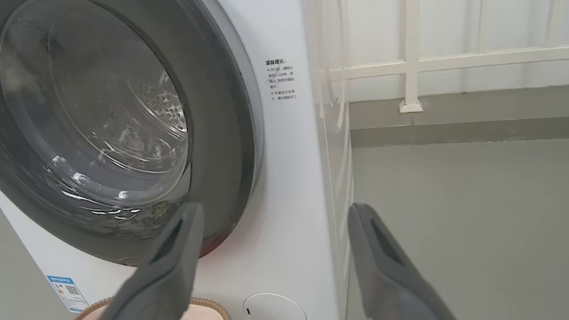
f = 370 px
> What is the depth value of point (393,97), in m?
Approx. 1.23m.
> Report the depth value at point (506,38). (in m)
Approx. 1.09m.
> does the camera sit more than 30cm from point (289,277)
Yes.
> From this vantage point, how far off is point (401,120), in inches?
Approx. 46in.
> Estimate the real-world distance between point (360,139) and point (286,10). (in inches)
Approx. 34in.
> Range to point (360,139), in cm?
Approx. 118cm.
